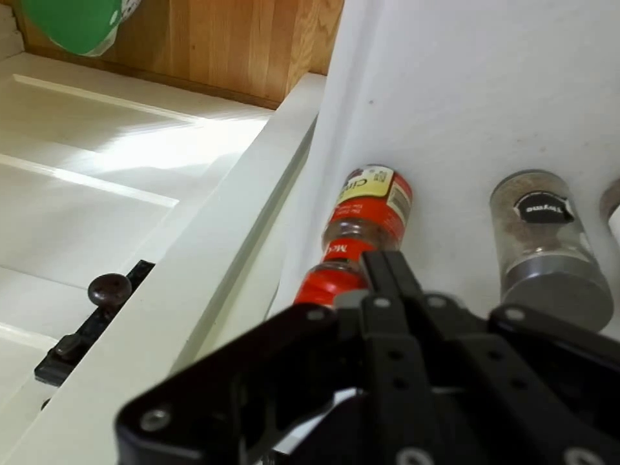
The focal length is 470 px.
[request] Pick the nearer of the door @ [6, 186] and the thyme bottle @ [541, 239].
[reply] I'd say the thyme bottle.
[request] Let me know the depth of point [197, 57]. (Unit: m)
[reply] Somewhere near 1.306 m.
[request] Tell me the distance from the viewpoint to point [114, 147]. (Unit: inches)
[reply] I'd say 41.1 in.
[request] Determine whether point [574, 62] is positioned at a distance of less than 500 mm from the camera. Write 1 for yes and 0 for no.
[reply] 1
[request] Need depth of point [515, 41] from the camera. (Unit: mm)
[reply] Estimated at 243 mm.
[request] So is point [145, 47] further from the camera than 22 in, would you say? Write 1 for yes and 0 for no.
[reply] 1
